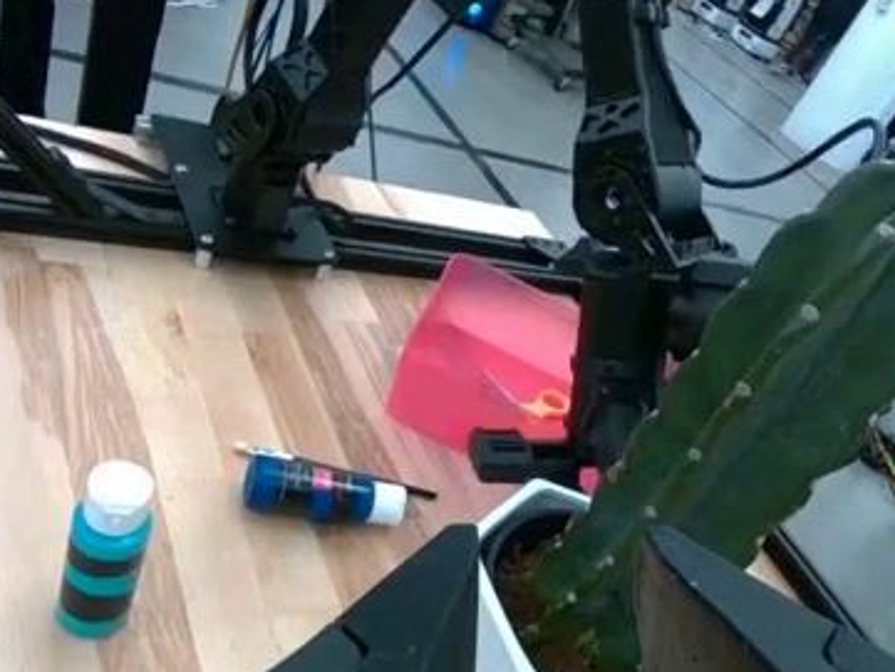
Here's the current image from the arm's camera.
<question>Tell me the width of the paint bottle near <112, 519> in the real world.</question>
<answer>Best guess: 3.2 centimetres.</answer>
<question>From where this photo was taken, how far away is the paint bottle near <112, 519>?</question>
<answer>The depth is 35.4 centimetres.</answer>
